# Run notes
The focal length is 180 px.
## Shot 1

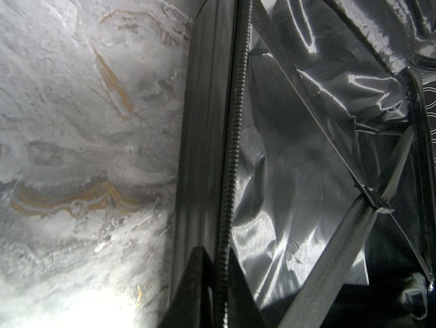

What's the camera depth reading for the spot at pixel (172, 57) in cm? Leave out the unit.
16.4
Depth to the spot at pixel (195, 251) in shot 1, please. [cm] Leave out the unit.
8.7
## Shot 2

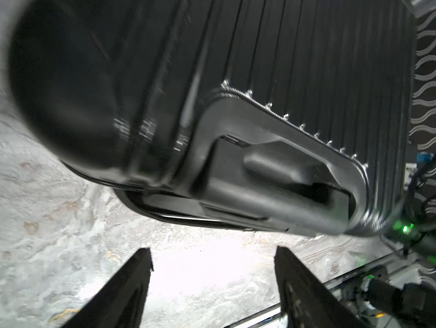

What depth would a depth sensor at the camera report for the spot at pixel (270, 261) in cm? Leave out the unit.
37.7
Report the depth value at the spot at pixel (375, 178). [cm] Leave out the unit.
17.4
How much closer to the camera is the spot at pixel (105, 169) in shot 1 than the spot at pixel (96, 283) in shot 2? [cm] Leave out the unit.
12.1
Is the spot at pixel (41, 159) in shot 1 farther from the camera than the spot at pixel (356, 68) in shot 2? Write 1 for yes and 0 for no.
0
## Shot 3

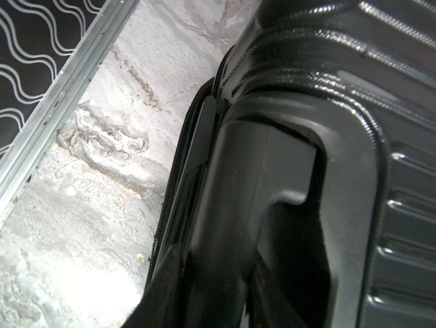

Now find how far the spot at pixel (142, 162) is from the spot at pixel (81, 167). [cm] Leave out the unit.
7.6
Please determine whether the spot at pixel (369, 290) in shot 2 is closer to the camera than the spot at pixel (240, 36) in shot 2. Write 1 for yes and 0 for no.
0
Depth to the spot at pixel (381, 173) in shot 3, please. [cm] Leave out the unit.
7.7
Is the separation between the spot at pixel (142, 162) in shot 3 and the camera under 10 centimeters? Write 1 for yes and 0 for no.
0
